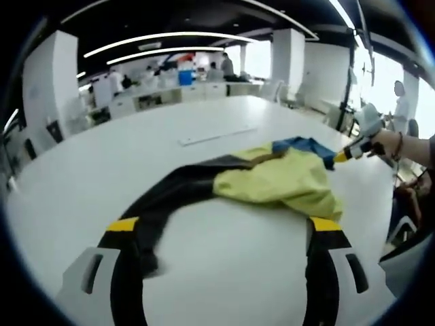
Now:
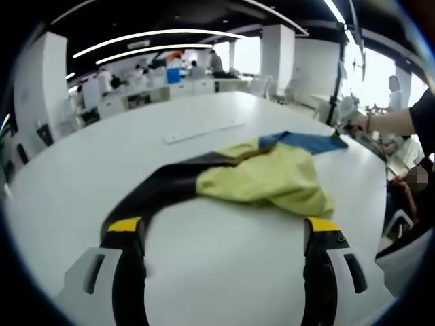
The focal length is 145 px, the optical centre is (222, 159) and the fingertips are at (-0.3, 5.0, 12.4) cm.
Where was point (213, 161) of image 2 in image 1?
[229, 164]
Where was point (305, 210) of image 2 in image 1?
[316, 212]
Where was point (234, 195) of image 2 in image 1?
[249, 197]
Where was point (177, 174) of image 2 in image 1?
[194, 175]
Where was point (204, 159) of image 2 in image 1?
[220, 161]
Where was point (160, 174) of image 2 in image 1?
[177, 175]
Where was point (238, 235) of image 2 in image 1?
[251, 234]
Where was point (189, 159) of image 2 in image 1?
[206, 161]
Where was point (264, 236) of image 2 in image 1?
[276, 236]
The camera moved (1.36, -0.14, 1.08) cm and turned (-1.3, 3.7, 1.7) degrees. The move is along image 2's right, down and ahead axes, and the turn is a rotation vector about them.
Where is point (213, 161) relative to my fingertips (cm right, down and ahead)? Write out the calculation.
Same point in image 1: (229, 164)
Lens distortion: small
Corrected for the turn = (229, 164) rotated by (1.3, -3.7, -1.7) degrees = (220, 161)
Parallax in x = 220 - 213 = 7 px, too small to triangulate
Depth by eye ~ 30.2 cm
Right of the camera = (x - centre x) * depth / focal length = (213 - 222) * 30.2 / 145 = -1.9 cm
Down from the camera = (y - centre y) * depth / focal length = (161 - 159) * 30.2 / 145 = 0.4 cm
Offset = (right, down, depth) - fingertips = (-1.9, 0.4, 30.2) - (-0.3, 5.0, 12.4) = (-1.6, -4.6, 17.8) cm
If I closed now, would that point be between the fingertips? no
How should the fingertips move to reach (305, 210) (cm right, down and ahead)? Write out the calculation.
Same point in image 1: (316, 212)
Lens distortion: too large to triangulate
Depth by eye ~ 19.2 cm
Right of the camera ~ 13.1 cm
Down from the camera ~ 8.1 cm
Offset = (right, down, depth) - fingertips = (13.1, 8.1, 19.2) - (-0.3, 5.0, 12.4) = (13.4, 3.1, 6.8) cm
If I closed now, would that point be between the fingertips? no
